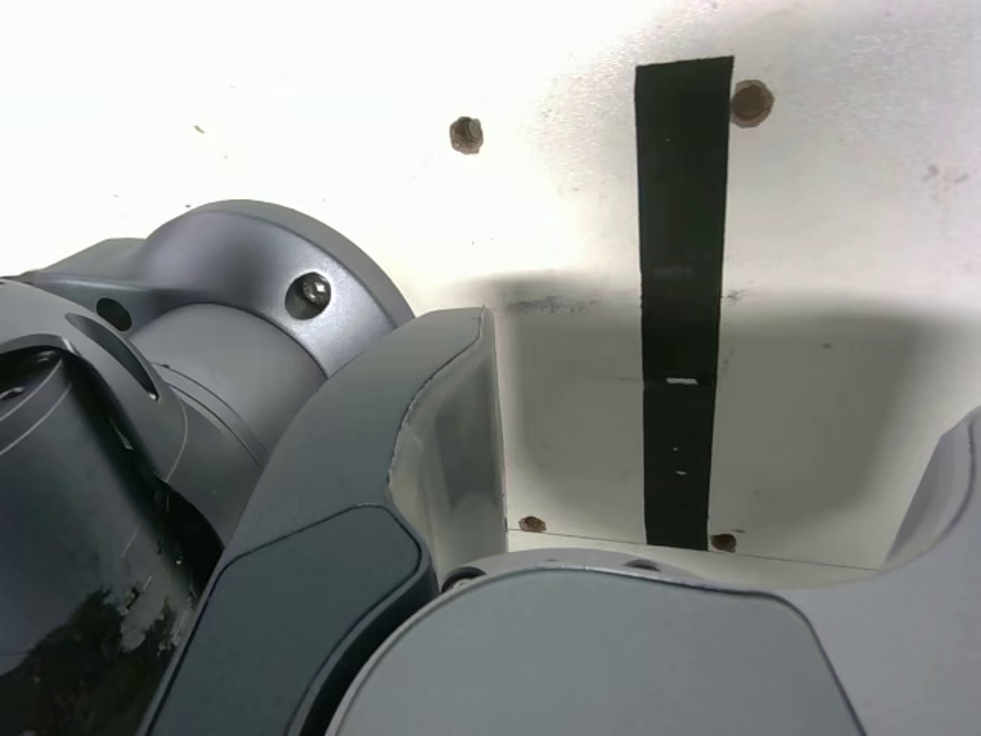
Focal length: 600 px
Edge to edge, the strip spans 0.8 inches.
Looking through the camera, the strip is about 6.1 inches away.
